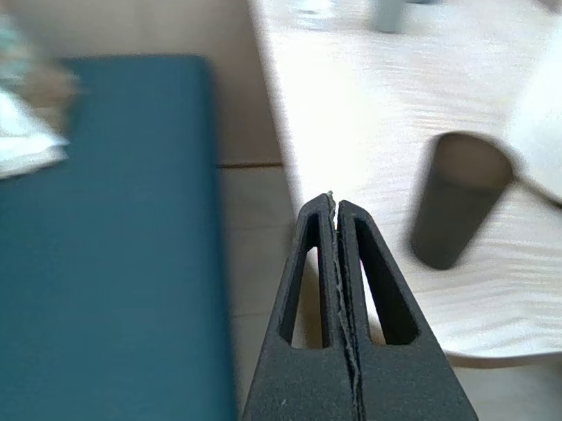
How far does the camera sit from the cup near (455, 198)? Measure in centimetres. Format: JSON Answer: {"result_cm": 37.3}
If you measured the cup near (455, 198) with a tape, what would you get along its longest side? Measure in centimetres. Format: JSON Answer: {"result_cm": 13.1}
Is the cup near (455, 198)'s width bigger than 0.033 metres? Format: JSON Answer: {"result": true}
